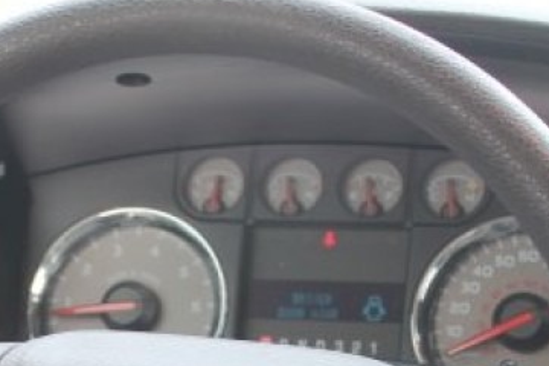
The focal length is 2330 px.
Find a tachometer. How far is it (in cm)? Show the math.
Position in the image: (130, 278)
Endpoints: (34, 279), (221, 276)
Size in pixels = √((221 − 34)² + (279 − 276)²) = 187 px
Physical size ≈ 10.3 cm
Distance = focal length × physical size ÷ size in pixels = 2330 × 10.3 ÷ 187 = 128.3 cm
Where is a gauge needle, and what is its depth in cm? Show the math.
Position in the image: (493, 333)
Endpoints: (447, 354), (536, 314)
Size in pixels = √((536 − 447)² + (354 − 314)²) = 98 px
Physical size ≈ 5.1 cm
Distance = focal length × physical size ÷ size in pixels = 2330 × 5.1 ÷ 98 = 121.3 cm
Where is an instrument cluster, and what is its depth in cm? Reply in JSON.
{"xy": [319, 263], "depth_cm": 126.4}
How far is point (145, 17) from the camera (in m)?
0.935
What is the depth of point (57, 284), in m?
1.304
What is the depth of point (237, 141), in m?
1.274
